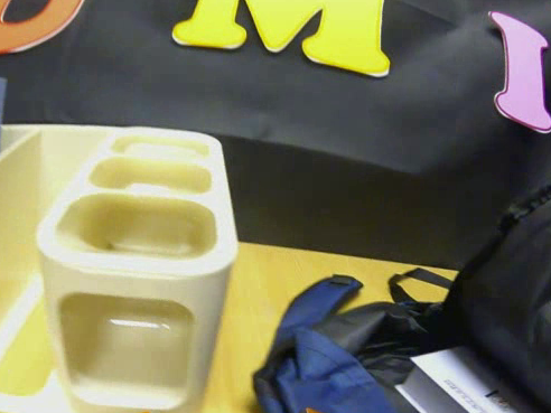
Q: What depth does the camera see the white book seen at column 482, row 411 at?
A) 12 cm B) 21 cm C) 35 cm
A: B) 21 cm
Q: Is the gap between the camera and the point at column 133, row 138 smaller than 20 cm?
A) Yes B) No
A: B) No
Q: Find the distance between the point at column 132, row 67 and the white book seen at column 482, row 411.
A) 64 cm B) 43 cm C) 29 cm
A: A) 64 cm
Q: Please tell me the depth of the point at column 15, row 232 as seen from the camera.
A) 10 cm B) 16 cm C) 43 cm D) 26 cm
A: D) 26 cm
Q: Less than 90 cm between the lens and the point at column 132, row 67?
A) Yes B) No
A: A) Yes
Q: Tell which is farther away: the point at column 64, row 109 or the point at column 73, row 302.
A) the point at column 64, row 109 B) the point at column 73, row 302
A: A) the point at column 64, row 109
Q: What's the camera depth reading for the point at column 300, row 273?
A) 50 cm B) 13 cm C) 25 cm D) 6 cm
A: A) 50 cm
